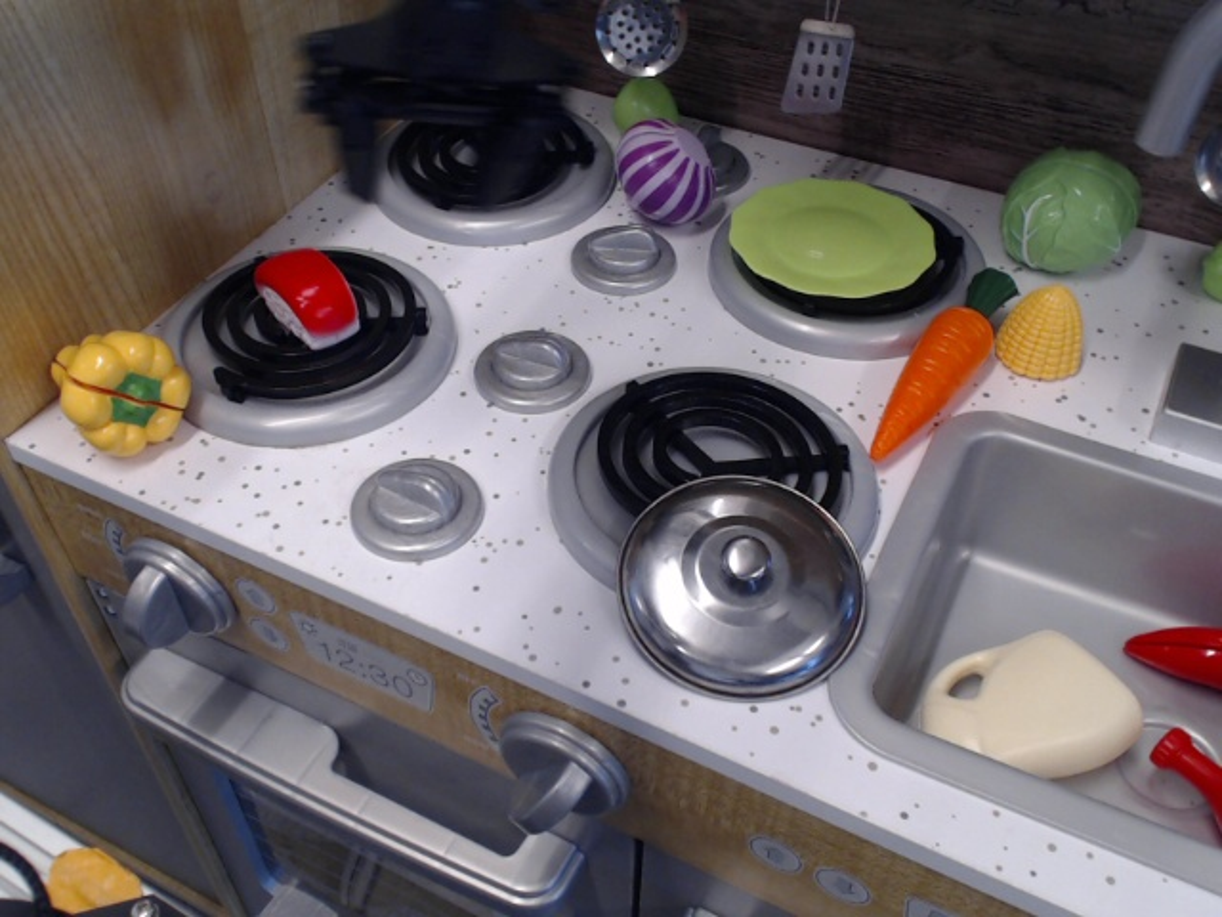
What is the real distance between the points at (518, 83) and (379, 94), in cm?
5.0
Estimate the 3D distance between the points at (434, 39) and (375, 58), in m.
0.03
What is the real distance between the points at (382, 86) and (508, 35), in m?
0.06
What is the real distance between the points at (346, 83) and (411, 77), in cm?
2.4
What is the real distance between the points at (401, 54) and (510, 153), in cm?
6.4
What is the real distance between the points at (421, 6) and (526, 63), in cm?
4.1
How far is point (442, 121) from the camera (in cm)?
42.9
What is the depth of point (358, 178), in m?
0.44
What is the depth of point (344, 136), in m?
0.41
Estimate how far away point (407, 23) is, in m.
0.41
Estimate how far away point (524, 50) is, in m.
0.42
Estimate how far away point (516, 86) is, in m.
0.41
